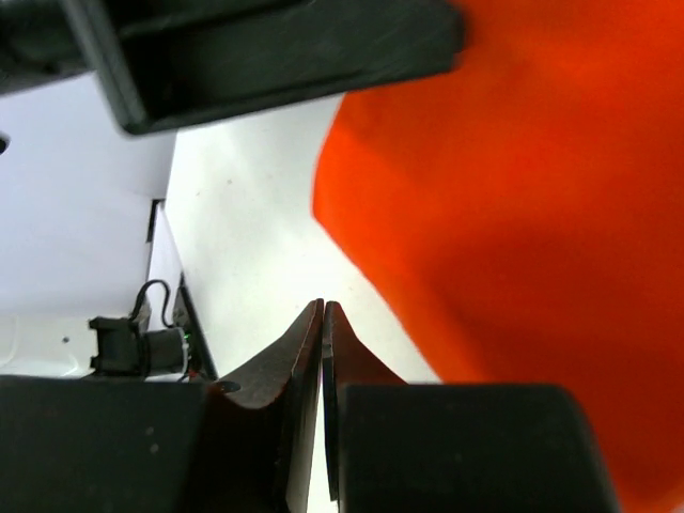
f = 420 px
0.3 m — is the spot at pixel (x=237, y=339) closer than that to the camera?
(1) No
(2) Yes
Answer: (1)
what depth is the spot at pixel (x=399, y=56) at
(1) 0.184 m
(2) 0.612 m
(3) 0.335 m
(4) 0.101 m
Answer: (4)
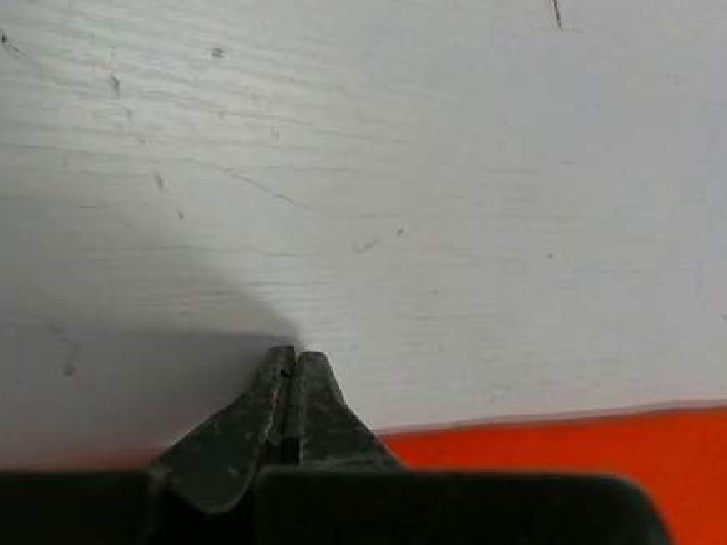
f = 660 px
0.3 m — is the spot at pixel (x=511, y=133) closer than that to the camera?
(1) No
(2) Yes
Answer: (2)
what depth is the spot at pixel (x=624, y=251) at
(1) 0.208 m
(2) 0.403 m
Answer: (1)
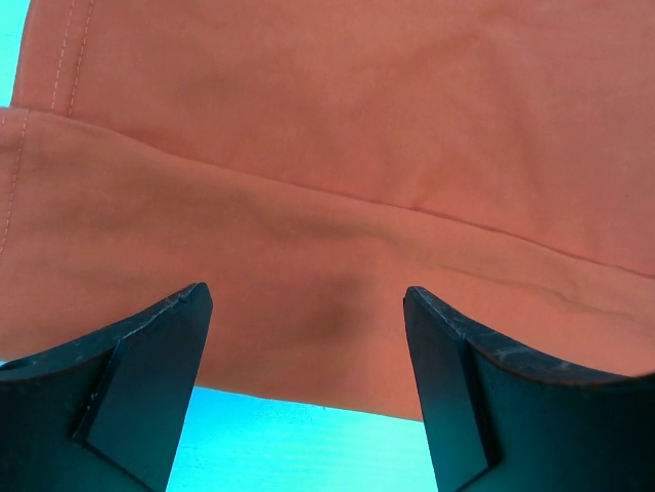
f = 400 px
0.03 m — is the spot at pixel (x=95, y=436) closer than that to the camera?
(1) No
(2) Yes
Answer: (1)
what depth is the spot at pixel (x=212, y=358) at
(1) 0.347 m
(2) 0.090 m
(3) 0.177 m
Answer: (3)
